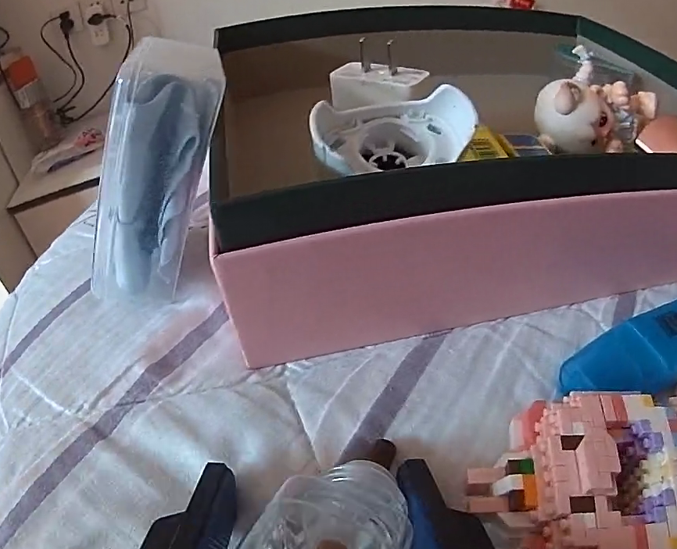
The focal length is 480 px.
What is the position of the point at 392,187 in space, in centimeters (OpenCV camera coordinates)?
(1.3, -2.2, 11.8)

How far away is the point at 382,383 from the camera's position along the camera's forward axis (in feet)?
0.450

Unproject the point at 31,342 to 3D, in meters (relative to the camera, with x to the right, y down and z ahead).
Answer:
(-0.117, 0.022, 0.156)

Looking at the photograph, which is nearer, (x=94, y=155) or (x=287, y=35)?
(x=287, y=35)

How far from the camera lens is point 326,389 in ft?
0.448

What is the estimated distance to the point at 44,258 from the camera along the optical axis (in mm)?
201

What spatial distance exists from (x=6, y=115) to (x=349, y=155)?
44.83 inches

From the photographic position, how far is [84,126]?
1074mm

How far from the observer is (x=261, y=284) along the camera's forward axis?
0.125 metres

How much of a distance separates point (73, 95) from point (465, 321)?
1.295 meters

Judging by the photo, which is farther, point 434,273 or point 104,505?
point 434,273

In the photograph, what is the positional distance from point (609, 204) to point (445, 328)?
2.63 inches

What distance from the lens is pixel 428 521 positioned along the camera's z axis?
8.5cm

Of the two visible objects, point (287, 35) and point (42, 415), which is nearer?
point (42, 415)

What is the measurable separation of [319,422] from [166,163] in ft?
0.304

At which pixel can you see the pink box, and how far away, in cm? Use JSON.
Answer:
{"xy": [517, 260], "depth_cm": 13.8}

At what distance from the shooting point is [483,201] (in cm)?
12.4

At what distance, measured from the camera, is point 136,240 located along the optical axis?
0.156 m
